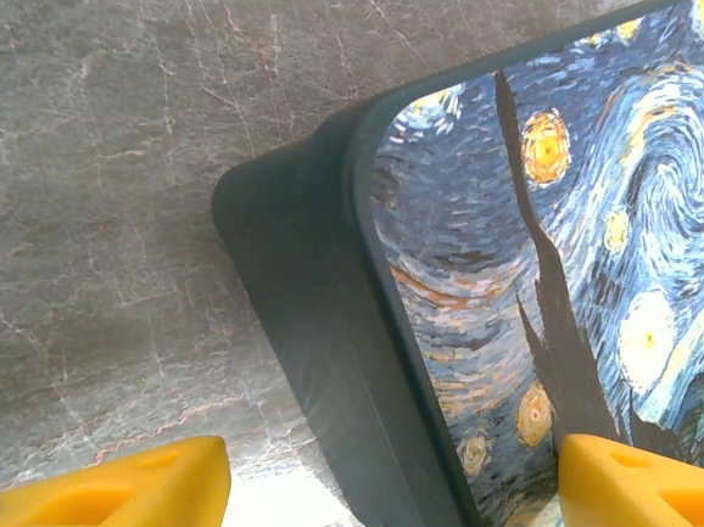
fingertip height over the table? To bring its tips level with the table, the hand must descend 5.5 centimetres.
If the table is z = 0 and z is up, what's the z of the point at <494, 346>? Relative to the table, the height of the point at <494, 346> is 7.5 centimetres.
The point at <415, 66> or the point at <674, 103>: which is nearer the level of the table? The one that's lower is the point at <415, 66>.
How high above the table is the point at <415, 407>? The point at <415, 407> is 7.3 centimetres above the table.
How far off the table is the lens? The lens's height over the table is 12.8 centimetres.
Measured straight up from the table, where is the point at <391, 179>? Measured up from the table, the point at <391, 179> is at 7.4 centimetres.
